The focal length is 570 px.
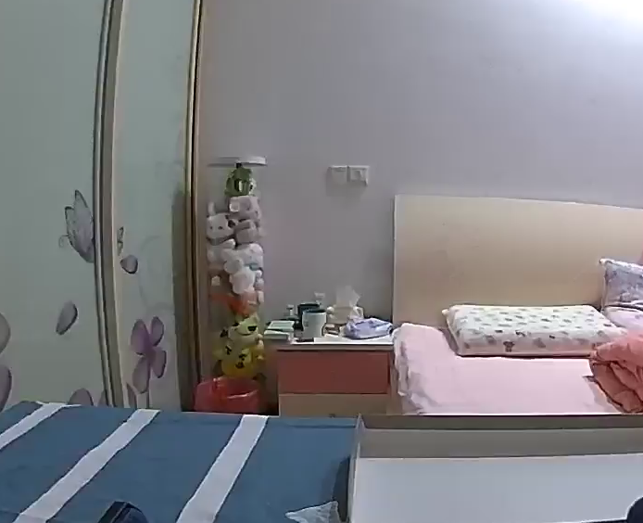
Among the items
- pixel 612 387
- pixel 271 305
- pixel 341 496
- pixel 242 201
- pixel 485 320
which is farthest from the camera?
pixel 271 305

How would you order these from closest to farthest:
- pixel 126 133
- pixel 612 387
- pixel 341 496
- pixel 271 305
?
pixel 341 496 < pixel 612 387 < pixel 126 133 < pixel 271 305

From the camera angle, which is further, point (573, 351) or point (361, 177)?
point (361, 177)

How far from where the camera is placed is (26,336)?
4.004 feet

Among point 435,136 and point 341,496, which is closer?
point 341,496

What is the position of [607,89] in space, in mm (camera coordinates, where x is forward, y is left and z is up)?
(2318, -1277, 832)

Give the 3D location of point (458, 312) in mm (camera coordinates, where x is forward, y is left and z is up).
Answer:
(2189, -533, -197)

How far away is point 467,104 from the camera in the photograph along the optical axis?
2.38 m

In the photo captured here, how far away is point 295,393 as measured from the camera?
85.00 inches

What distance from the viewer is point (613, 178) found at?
2.34 m

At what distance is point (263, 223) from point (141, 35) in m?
0.98

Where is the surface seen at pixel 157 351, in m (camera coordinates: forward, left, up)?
(2.036, 0.611, -0.318)

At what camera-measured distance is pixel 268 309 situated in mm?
2482

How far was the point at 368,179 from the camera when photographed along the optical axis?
242.7 cm

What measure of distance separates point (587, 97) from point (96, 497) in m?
2.54

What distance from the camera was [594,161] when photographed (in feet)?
7.69

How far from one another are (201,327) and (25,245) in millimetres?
1298

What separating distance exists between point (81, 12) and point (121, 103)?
33.5 centimetres

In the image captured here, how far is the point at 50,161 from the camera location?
1.34 metres

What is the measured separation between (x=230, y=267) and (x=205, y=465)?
182.4cm

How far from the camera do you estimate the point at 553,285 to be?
7.565ft

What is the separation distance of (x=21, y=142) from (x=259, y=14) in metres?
1.53

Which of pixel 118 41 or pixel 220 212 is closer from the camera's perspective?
pixel 118 41
